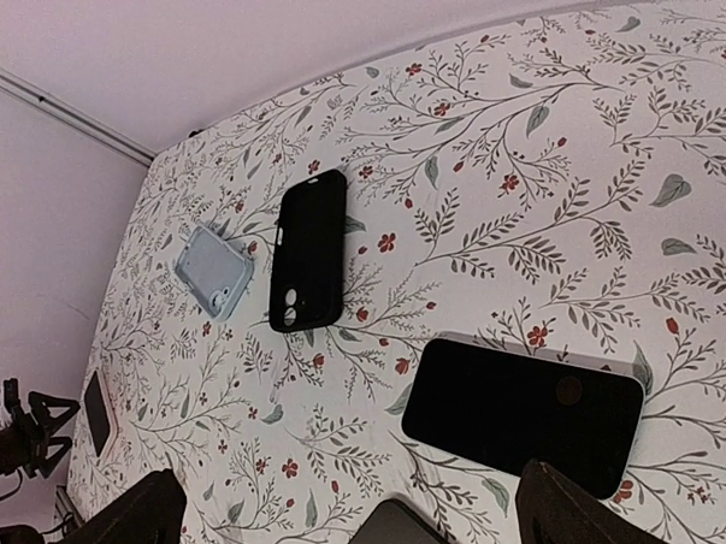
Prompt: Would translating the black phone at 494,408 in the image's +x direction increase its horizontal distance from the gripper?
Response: Yes

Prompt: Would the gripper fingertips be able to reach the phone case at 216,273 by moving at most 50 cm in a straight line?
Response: Yes

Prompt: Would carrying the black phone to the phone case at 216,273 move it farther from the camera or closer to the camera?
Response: Farther

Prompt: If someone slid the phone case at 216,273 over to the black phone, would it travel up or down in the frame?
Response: Down

